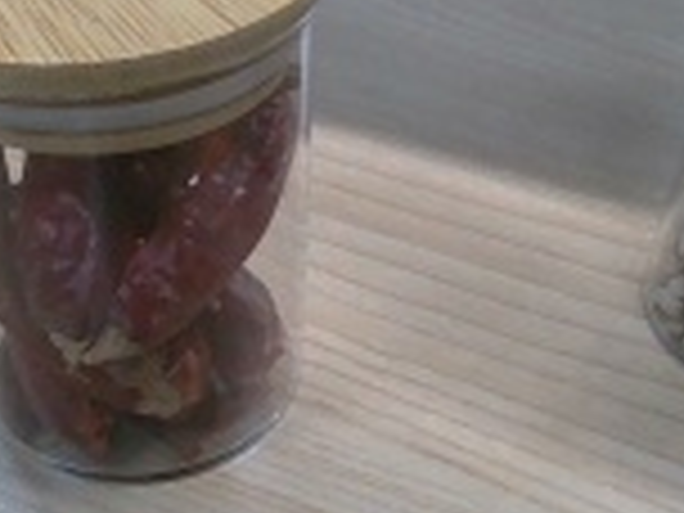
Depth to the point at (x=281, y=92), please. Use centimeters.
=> 15.4 cm
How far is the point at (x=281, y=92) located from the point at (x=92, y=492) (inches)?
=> 3.4 in
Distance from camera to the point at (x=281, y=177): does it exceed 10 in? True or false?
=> false
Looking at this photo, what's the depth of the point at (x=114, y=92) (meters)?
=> 0.133 m
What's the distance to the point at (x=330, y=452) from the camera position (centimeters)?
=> 19.7 cm
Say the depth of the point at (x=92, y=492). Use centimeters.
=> 18.5 cm
